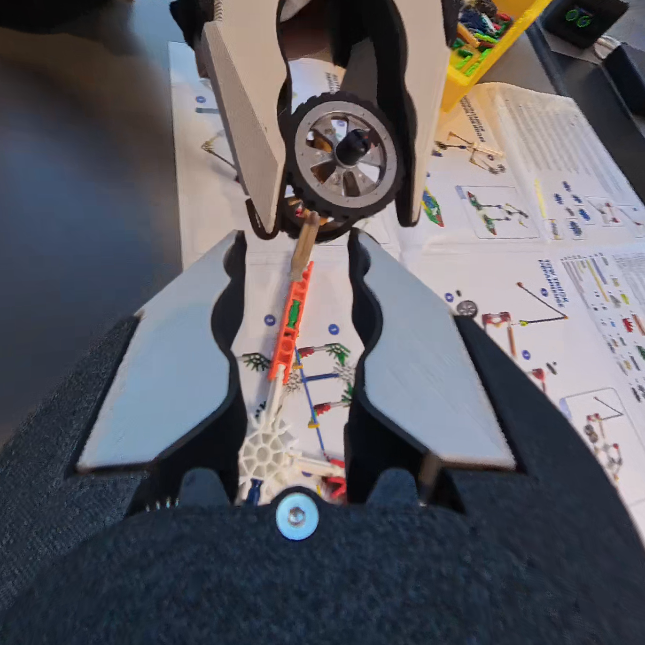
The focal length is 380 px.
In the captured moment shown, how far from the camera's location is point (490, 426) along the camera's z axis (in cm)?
7.3

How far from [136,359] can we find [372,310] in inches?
2.26

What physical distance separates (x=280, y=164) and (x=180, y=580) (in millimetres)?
101

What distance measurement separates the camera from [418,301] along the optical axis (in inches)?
3.93

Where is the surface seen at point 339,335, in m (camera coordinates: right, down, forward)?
(0.010, 0.004, 0.226)

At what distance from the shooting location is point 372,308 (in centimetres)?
10.0

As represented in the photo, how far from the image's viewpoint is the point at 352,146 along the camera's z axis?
0.12 m

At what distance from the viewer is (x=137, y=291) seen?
0.19 meters

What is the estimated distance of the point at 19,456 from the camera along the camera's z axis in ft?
0.21

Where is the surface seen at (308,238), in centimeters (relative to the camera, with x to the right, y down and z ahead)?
(-0.5, -3.1, 13.1)

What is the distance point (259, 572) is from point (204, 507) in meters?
0.01

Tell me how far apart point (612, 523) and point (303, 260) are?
4.19 inches

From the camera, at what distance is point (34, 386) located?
166mm

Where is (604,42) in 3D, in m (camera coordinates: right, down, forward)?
(0.385, -0.387, 0.488)

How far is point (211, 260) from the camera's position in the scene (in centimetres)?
11.1

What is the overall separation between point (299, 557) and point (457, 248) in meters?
0.26

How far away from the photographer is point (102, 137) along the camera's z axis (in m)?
0.21
